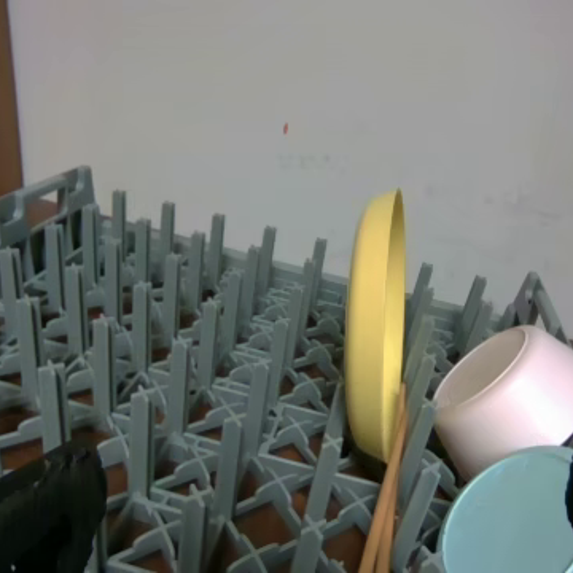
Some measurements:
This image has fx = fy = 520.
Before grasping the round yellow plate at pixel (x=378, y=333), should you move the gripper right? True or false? true
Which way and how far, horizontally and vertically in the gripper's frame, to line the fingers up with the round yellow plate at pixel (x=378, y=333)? Go 1.0 inches right and 2.7 inches down.
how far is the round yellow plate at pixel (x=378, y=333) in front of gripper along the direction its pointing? Estimated 6.4 inches.
